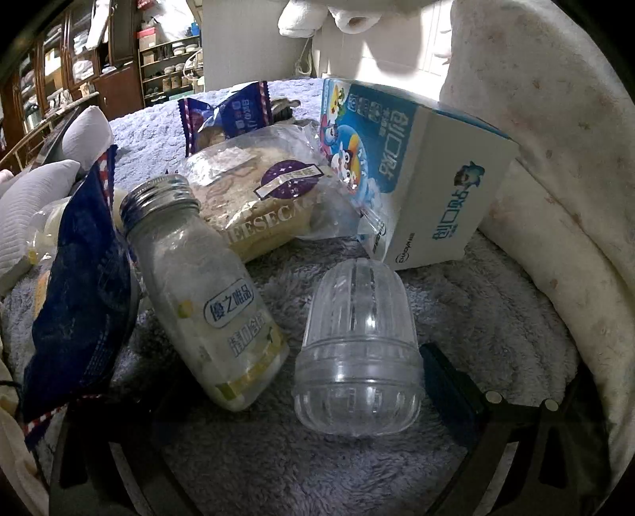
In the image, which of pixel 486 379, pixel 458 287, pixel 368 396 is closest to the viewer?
pixel 368 396

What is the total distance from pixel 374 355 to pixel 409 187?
0.213ft

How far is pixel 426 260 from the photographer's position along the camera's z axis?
127 mm

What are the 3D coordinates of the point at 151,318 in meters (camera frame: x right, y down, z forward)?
(-0.085, 0.022, 0.105)

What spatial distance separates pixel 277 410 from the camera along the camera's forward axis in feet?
0.277

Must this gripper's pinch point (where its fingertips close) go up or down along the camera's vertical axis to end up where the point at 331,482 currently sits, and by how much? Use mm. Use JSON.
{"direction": "down", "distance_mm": 41}

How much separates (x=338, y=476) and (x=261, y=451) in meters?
0.031

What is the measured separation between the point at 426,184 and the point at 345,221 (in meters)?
0.056

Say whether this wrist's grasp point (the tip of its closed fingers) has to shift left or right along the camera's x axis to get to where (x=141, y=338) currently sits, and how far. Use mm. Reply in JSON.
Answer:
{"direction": "left", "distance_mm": 88}

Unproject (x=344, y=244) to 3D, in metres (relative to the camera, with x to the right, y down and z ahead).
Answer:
(0.018, -0.018, 0.141)

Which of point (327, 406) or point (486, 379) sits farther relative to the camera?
point (486, 379)

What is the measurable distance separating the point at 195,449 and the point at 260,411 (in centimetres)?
3.3

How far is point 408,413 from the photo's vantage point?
6.8 cm

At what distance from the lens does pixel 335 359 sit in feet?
0.245

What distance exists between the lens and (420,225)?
0.105m

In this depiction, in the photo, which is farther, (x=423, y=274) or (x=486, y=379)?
(x=423, y=274)

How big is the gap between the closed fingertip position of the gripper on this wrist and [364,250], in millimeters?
59

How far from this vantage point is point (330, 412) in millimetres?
67

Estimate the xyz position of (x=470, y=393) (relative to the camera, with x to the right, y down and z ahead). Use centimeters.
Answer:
(5.2, 3.9, 6.2)

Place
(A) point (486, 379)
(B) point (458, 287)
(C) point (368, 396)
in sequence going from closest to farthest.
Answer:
(C) point (368, 396)
(A) point (486, 379)
(B) point (458, 287)

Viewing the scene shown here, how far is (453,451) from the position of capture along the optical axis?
7.3 centimetres

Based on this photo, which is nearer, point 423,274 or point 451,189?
point 451,189

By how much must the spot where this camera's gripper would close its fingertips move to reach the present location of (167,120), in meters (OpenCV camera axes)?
(-0.276, -0.328, 0.196)

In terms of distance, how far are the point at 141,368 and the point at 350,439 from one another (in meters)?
0.097

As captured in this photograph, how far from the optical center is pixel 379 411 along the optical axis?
0.217 ft

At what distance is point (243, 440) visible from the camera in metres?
0.076

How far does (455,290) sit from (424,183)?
6.7 centimetres
